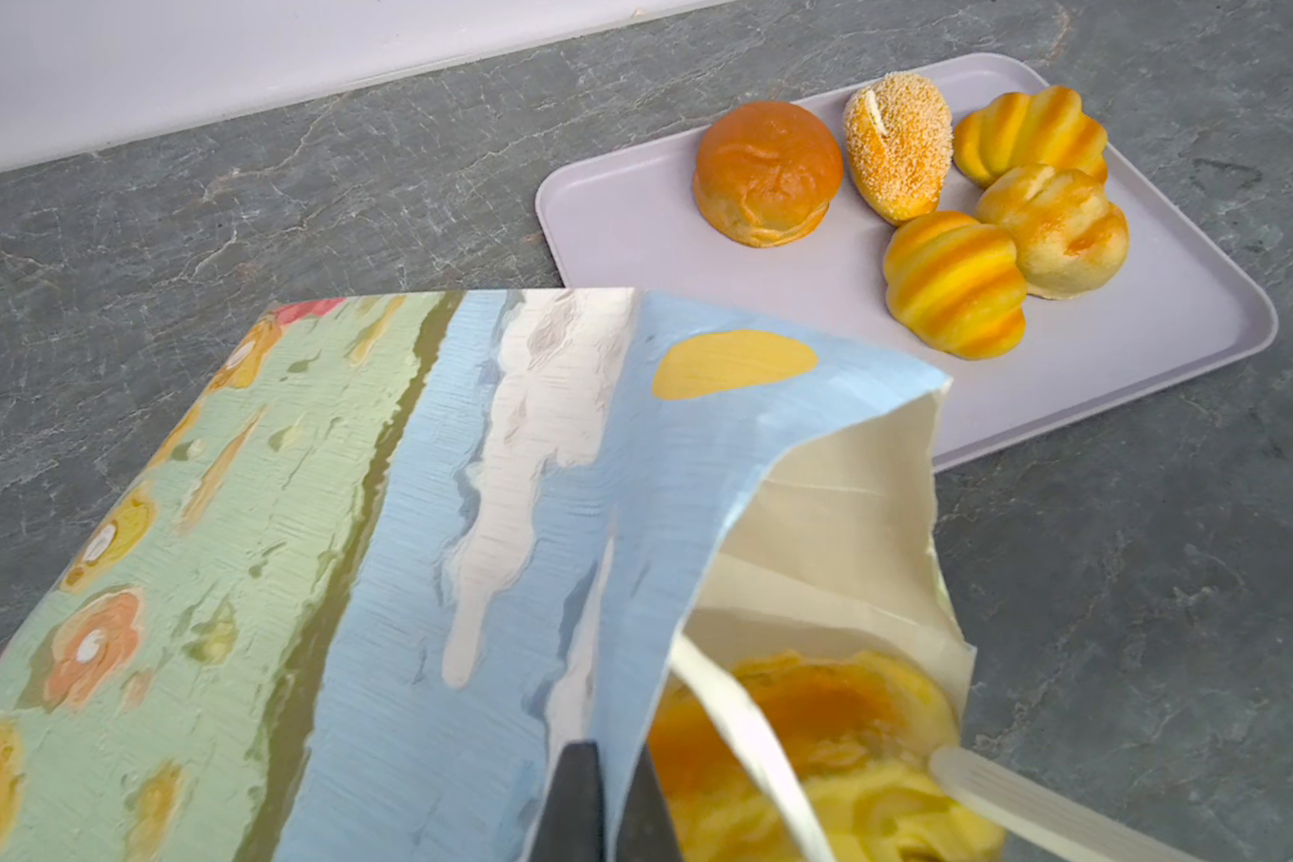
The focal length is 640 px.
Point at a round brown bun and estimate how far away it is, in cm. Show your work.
Position in the image: (772, 164)
Edge pixels: (701, 140), (829, 205)
Apparent span = sqrt((829 - 701)^2 + (205 - 140)^2) = 144 px
True span ≈ 8.8 cm
Distance from the camera = focal length * true span / apparent span = 640 * 8.8 / 144 = 39.1 cm
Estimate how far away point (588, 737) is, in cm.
9.2
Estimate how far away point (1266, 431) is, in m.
0.35
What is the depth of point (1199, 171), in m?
0.44
